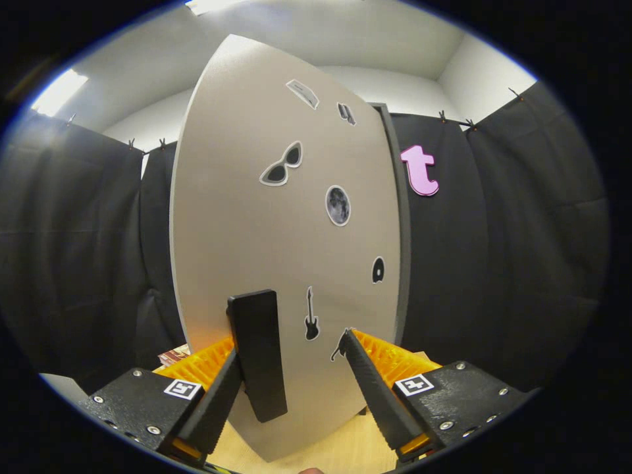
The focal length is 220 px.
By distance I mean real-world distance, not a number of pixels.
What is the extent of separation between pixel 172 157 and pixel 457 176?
4.969 ft

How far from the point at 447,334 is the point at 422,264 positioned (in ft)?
1.474

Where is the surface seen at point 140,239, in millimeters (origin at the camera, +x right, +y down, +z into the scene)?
(-937, 6, 880)

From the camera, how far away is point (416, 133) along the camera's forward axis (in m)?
0.887

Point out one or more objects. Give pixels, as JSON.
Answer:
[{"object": "handle", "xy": [259, 352]}, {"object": "shoe cabinet door", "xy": [239, 197]}]

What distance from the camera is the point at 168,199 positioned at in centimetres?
93.4

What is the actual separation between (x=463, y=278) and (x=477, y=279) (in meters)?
0.089

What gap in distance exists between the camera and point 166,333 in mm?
864

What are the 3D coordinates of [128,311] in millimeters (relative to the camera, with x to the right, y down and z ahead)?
(-938, 423, 714)

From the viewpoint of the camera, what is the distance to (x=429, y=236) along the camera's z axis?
87.0 cm

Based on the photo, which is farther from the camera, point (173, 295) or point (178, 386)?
point (173, 295)

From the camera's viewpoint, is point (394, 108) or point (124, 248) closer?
point (124, 248)

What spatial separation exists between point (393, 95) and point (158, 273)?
1.888 m

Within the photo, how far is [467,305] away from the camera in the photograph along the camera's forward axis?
811 millimetres

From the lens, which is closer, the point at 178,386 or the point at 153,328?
the point at 178,386

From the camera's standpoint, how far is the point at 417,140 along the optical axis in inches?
34.88

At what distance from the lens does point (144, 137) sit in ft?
3.220

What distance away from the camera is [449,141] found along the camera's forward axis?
2.819ft
